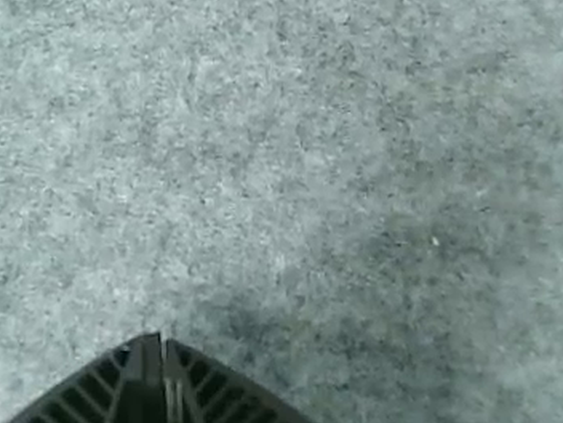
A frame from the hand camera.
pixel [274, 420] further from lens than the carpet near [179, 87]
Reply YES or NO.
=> NO
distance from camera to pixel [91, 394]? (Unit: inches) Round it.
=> About 4in from the camera.
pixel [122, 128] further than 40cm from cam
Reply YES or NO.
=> NO
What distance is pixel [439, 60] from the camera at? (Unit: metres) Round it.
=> Around 0.20m.
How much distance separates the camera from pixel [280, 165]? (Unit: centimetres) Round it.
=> Estimated at 18cm.
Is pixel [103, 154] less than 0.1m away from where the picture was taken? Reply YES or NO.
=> NO
